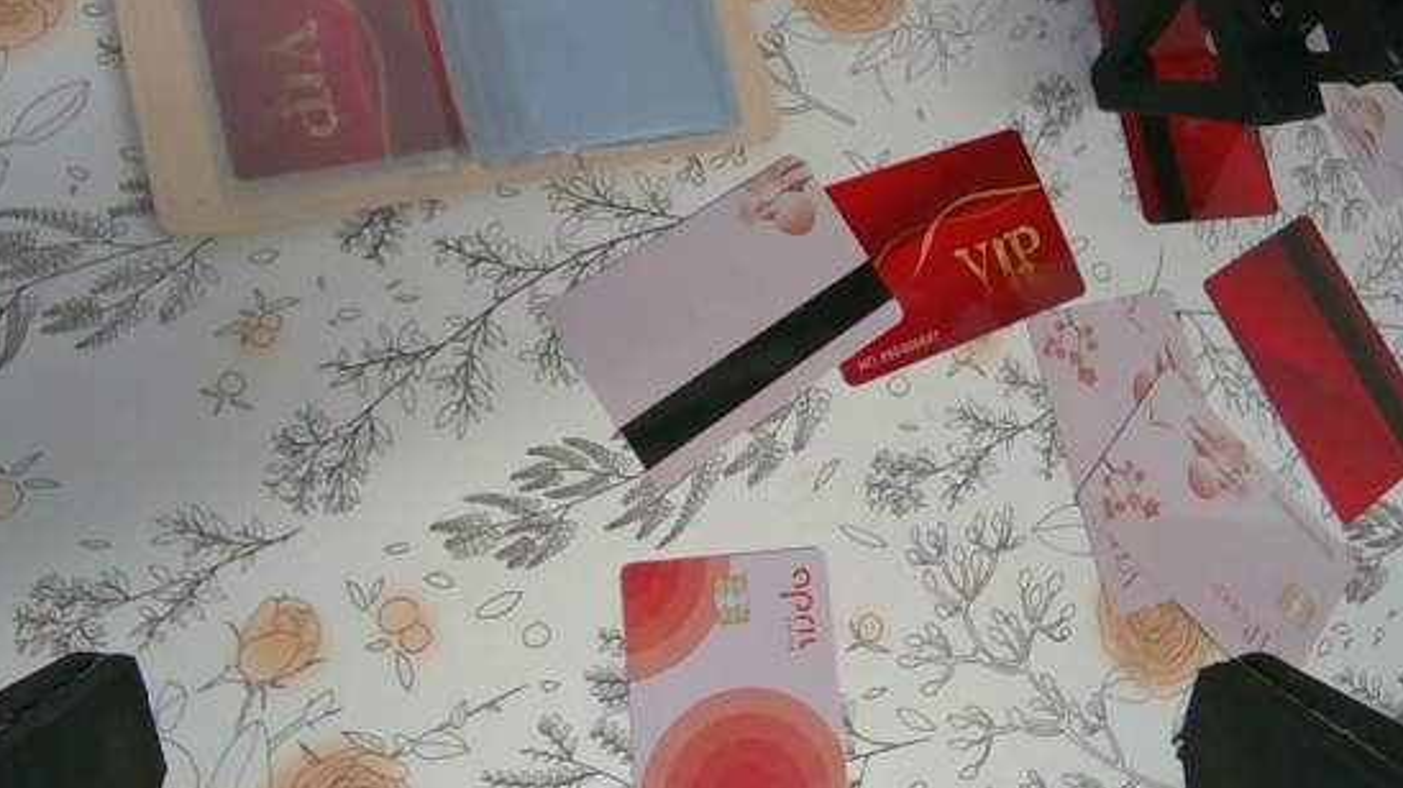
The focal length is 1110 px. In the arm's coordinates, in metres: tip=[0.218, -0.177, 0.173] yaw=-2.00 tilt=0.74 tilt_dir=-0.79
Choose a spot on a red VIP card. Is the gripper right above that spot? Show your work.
Red VIP card: at (953, 213)
Where the gripper would land: (447, 640)
Offset right in the picture ≈ 0.139 m
Offset up in the picture ≈ 0.114 m
Picture right, in the arm's axes = (cos(yaw), sin(yaw)) = (cos(-2.00), sin(-2.00)) = (-0.416, -0.909)
Picture up, in the arm's axes = (-sin(yaw), cos(yaw)) = (0.909, -0.416)
Move = offset right * picture right + offset up * picture up = 0.139 * (-0.416, -0.909) + 0.114 * (0.909, -0.416) = (0.046, -0.174) m
Target = tip + move = (0.218, -0.177) + (0.046, -0.174) = (0.264, -0.351) m
Distance to move = sqrt(0.046^2 + (-0.174)^2) = 0.180 m
Lined up (within 0.02 m)? 0.180 >= 0.02, so no
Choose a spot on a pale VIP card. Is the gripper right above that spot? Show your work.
Pale VIP card: at (741, 776)
Where the gripper would land: (447, 640)
Offset right in the picture ≈ 0.071 m
Offset up in the picture ≈ -0.033 m
Picture right, in the arm's axes = (cos(yaw), sin(yaw)) = (cos(-2.00), sin(-2.00)) = (-0.416, -0.909)
Picture up, in the arm's axes = (-sin(yaw), cos(yaw)) = (0.909, -0.416)
Move = offset right * picture right + offset up * picture up = 0.071 * (-0.416, -0.909) + (-0.033) * (0.909, -0.416) = (-0.060, -0.051) m
Target = tip + move = (0.218, -0.177) + (-0.060, -0.051) = (0.158, -0.228) m
Distance to move = sqrt((-0.060)^2 + (-0.051)^2) = 0.079 m
Lined up (within 0.02 m)? 0.079 >= 0.02, so no
